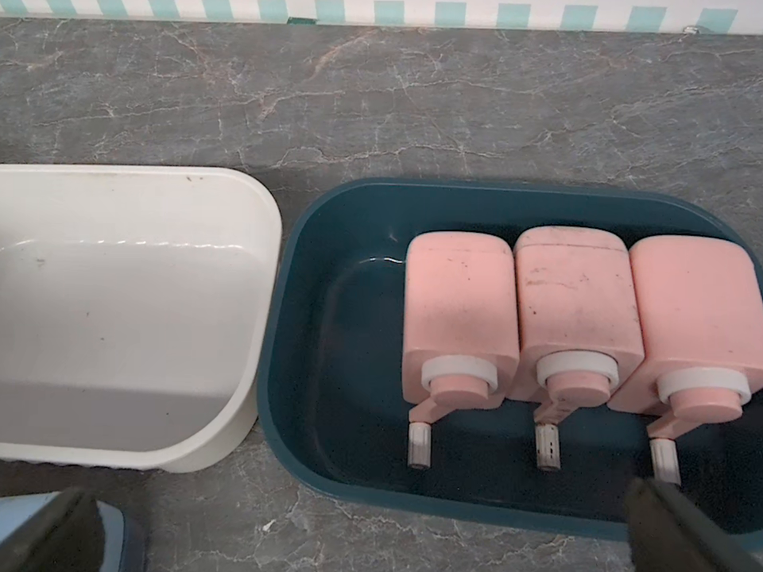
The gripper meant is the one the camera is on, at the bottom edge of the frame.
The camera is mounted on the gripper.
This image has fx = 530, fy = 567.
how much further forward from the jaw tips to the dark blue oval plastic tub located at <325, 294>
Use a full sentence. The approach depth from the fingertips to the dark blue oval plastic tub located at <325, 294> is about 8.8 inches.
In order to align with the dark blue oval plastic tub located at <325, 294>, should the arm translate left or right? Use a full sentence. The side of the gripper that the dark blue oval plastic tub located at <325, 294> is on is the left.
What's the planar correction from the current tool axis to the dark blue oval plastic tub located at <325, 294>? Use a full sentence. Aligning the claw with the dark blue oval plastic tub located at <325, 294> in gripper coordinates takes 0.9 inches to the left and 3.9 inches down.
